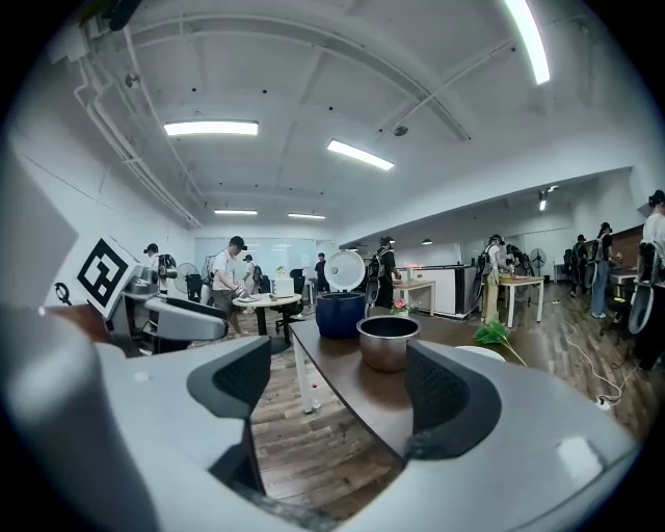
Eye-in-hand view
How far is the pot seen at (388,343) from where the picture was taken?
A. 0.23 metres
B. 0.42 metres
B
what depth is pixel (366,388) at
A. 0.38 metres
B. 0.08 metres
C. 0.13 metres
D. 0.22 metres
A
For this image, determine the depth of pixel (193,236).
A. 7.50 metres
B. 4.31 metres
B
